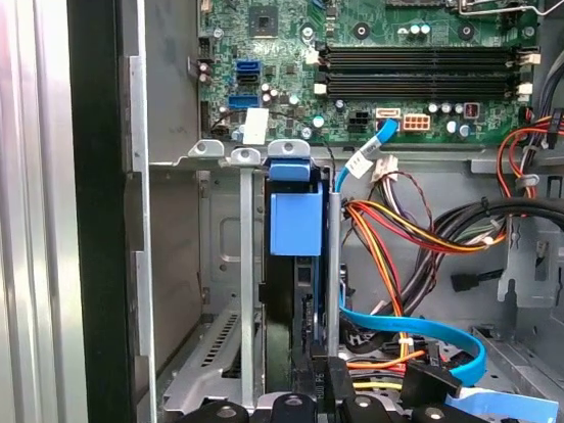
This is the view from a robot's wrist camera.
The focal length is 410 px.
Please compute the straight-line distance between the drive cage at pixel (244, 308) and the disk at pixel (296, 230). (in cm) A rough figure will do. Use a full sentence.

The actual distance between the drive cage at pixel (244, 308) and the disk at pixel (296, 230) is close to 4 centimeters.

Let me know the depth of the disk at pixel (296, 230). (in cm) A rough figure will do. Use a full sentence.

The disk at pixel (296, 230) sits 17 centimeters from the camera.

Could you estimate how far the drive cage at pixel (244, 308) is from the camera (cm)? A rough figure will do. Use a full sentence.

The picture puts the drive cage at pixel (244, 308) at a depth of 18 centimeters.

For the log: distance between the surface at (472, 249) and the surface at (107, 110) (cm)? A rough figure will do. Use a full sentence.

The surface at (107, 110) lies at a distance from the surface at (472, 249) of about 22 centimeters.

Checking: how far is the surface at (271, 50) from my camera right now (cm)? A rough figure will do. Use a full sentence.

The surface at (271, 50) appears at a camera distance of 30 centimeters.

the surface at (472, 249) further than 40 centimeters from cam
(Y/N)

N

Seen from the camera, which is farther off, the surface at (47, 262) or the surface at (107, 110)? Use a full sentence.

Of the pair the surface at (47, 262) and the surface at (107, 110), the one farther out is the surface at (47, 262).

